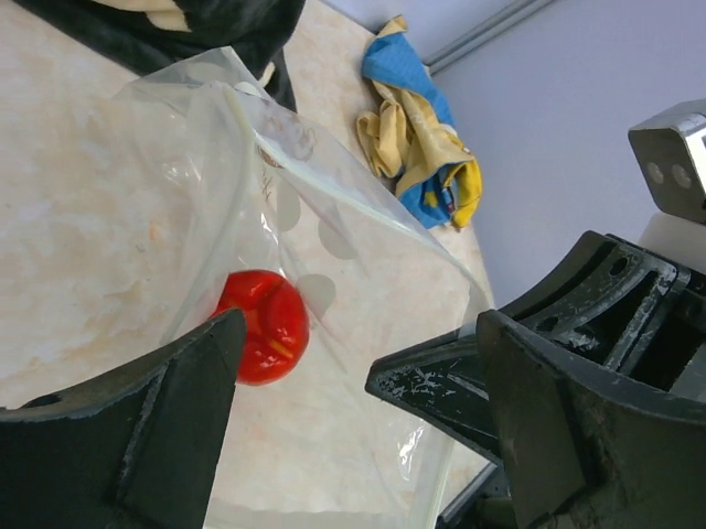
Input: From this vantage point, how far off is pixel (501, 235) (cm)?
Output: Close to 83.8 centimetres.
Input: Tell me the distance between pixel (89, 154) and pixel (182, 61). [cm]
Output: 12.1 centimetres
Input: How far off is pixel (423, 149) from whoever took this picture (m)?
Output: It's about 0.571 metres away.
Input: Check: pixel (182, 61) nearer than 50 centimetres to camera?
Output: Yes
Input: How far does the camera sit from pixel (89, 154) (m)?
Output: Depth: 0.312 metres.
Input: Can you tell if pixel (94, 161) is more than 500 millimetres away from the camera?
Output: No
